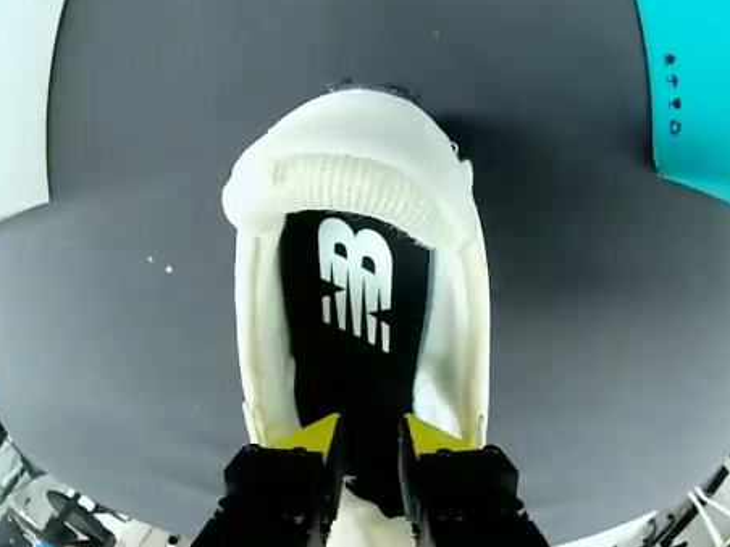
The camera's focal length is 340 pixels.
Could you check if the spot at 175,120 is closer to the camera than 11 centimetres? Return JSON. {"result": false}
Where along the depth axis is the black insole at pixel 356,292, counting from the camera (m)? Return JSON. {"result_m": 0.135}
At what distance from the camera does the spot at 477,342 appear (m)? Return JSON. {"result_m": 0.093}
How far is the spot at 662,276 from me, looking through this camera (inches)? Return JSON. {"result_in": 6.5}
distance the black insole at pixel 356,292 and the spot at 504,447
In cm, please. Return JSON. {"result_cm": 17.0}
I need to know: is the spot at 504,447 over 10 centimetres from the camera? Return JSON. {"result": true}
